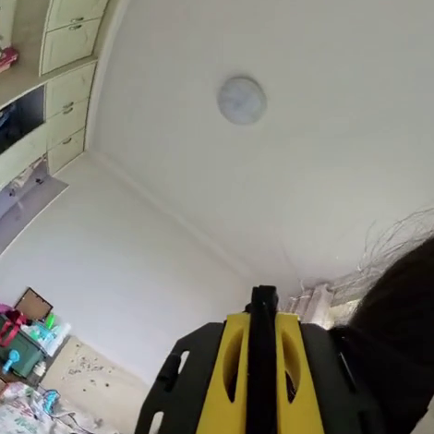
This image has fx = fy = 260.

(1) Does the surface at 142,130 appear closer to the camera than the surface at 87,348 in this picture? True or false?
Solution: false
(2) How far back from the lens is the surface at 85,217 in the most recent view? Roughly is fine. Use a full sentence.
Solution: In camera coordinates, the surface at 85,217 in the most recent view has a depth of 13 ft.
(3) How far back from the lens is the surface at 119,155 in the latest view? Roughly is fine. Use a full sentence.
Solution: From where the picture was taken, the surface at 119,155 in the latest view is about 14 ft away.
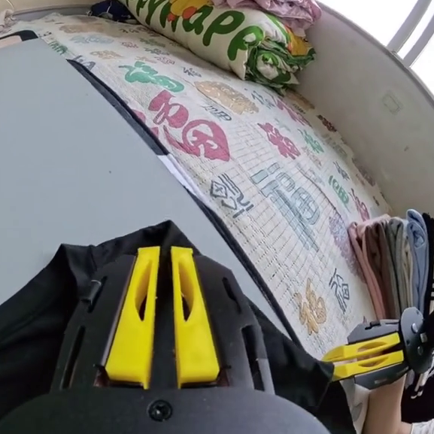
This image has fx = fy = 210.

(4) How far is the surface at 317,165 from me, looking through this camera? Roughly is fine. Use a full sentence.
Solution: The estimated depth of the surface at 317,165 from the camera is 3 ft.
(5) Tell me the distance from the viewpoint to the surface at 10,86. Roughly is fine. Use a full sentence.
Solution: The image puts the surface at 10,86 at a depth of 1 ft.
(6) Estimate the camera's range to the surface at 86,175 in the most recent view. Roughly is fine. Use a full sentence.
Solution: The camera sees the surface at 86,175 in the most recent view at a depth of 1 ft.
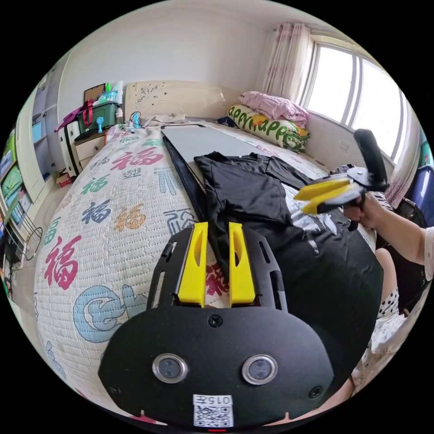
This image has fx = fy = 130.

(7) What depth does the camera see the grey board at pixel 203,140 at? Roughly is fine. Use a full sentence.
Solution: Along the camera's viewing axis, the grey board at pixel 203,140 is 3 ft out.
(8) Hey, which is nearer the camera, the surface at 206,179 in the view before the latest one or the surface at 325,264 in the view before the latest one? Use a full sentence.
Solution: Of the surface at 206,179 in the view before the latest one and the surface at 325,264 in the view before the latest one, the one in front from the camera's view is the surface at 206,179 in the view before the latest one.
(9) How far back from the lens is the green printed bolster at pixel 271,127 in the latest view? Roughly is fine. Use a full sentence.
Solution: The camera depth at the green printed bolster at pixel 271,127 in the latest view is 5 ft.
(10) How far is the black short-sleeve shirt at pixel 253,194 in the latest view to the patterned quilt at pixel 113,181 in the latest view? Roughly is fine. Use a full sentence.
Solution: As the crow flies, the black short-sleeve shirt at pixel 253,194 in the latest view to the patterned quilt at pixel 113,181 in the latest view is 2 ft.
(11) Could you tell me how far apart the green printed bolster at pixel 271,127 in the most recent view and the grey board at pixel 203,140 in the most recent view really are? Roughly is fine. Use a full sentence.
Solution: The distance of the green printed bolster at pixel 271,127 in the most recent view from the grey board at pixel 203,140 in the most recent view is about 4 ft.
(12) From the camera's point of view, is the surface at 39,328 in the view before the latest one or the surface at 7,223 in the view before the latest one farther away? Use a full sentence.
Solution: Seen from the camera, of the surface at 7,223 in the view before the latest one and the surface at 39,328 in the view before the latest one the further one is the surface at 7,223 in the view before the latest one.
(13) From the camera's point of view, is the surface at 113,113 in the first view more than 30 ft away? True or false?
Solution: false
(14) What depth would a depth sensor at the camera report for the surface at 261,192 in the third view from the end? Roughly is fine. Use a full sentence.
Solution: The surface at 261,192 in the third view from the end sits 11 ft from the camera.
